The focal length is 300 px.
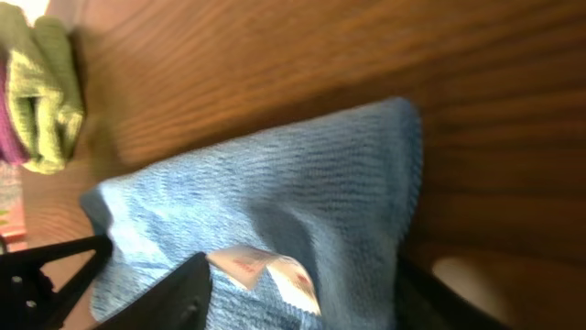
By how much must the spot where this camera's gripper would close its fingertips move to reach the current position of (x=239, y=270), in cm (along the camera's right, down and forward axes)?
(-1.8, 0.4, 1.2)

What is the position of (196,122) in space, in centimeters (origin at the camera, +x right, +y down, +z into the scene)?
(-5.2, -2.3, 16.6)

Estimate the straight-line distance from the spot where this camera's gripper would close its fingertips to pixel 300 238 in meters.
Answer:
0.011

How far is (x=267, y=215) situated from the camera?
107 mm

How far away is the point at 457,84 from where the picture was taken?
0.079 m

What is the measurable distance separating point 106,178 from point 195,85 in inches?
6.69

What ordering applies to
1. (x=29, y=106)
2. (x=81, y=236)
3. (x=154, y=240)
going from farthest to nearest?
(x=81, y=236) → (x=29, y=106) → (x=154, y=240)

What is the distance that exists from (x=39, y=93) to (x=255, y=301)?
1.008ft

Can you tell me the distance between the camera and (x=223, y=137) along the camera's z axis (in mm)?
149

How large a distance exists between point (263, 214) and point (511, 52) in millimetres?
86

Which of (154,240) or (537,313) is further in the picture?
(154,240)

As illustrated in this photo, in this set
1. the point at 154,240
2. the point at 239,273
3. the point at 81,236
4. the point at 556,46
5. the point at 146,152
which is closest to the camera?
the point at 556,46

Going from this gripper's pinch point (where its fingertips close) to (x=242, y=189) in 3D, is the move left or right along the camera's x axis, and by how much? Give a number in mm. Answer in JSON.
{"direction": "left", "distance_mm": 18}

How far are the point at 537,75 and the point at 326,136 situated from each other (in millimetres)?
52

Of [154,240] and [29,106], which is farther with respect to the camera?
[29,106]

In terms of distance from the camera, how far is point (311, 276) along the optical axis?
9.8 cm

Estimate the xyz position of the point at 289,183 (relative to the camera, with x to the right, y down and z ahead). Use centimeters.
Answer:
(0.0, 0.7, 9.8)

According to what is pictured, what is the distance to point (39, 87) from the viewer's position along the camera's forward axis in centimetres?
28.2

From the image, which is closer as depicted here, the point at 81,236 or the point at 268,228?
the point at 268,228

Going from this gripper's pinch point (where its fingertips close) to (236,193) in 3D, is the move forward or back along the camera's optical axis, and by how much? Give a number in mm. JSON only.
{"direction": "forward", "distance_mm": 22}

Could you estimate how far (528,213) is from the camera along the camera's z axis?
0.231 ft

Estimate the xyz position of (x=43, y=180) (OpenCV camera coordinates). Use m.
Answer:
(-0.411, 0.027, 0.490)

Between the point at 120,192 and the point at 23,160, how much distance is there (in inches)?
9.11

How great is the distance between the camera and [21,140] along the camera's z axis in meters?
0.321

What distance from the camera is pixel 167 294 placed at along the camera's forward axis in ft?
0.228

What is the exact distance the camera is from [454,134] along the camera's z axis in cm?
8.0

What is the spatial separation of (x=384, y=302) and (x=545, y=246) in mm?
41
